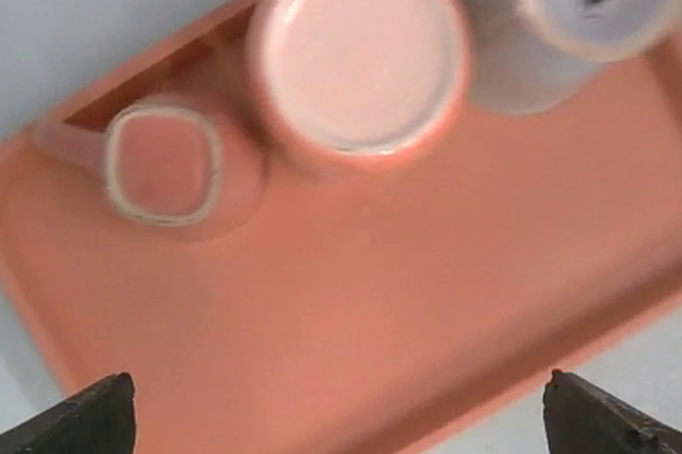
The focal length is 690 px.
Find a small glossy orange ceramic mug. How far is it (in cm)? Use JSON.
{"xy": [360, 32], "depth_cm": 24.6}
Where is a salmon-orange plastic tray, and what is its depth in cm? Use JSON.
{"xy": [303, 349], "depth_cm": 35.3}
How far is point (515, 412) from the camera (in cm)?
37.9
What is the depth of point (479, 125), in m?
0.343
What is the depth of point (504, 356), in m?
0.359
